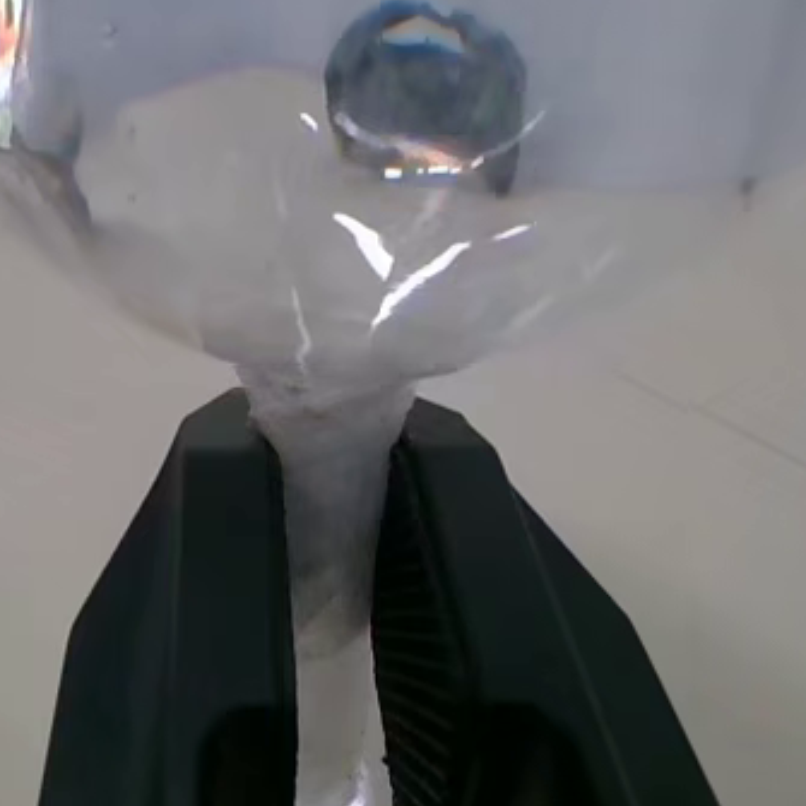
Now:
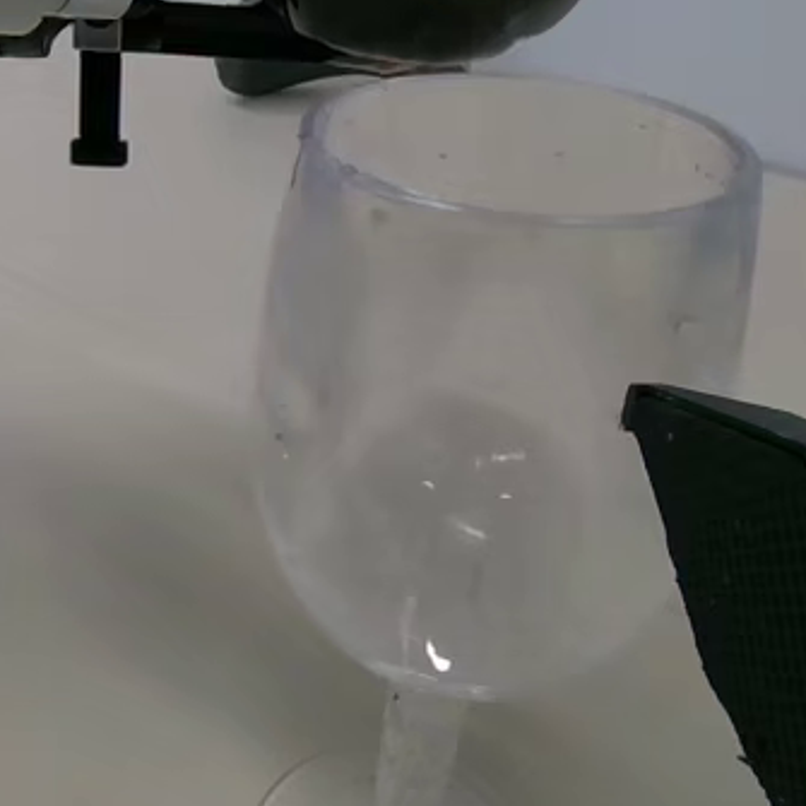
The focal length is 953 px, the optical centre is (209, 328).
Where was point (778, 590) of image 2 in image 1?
on the gripper
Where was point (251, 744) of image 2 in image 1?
hidden
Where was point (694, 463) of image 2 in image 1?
on the gripper
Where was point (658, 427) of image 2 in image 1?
on the gripper
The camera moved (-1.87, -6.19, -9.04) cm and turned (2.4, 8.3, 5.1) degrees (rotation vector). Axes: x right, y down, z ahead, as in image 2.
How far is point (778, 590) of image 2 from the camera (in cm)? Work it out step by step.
Same point in image 1: it moves with the camera, so can't triangulate
Depth ≈ 7.7 cm
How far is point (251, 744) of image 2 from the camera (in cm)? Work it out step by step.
Same point in image 1: hidden, so can't triangulate
Depth ≈ 25.8 cm
